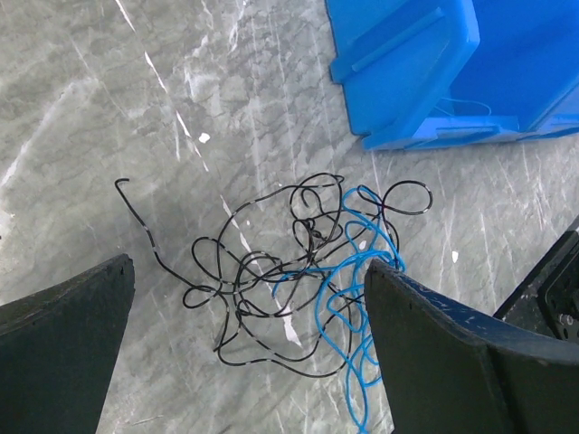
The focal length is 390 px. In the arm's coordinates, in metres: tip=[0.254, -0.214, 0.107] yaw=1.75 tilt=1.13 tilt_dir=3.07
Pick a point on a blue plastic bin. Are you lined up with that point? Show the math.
Blue plastic bin: pixel (517, 85)
Going straight down, the gripper lands at: (180, 274)
Error right in the image ≈ 0.247 m
Error up in the image ≈ 0.154 m
Image right, in the arm's axes = (cos(yaw), sin(yaw)) = (cos(1.75), sin(1.75)) = (-0.178, 0.984)
Image up, in the arm's axes = (-sin(yaw), cos(yaw)) = (-0.984, -0.178)
Move = error right · image right + error up · image up = 0.247 · (-0.178, 0.984) + 0.154 · (-0.984, -0.178) = (-0.196, 0.216) m
Target = tip + move = (0.254, -0.214) + (-0.196, 0.216) = (0.058, 0.002) m
Length of the move = √((-0.196)² + 0.216²) = 0.292 m
Lined up (within 0.02 m)? 0.292 ≥ 0.02, so no
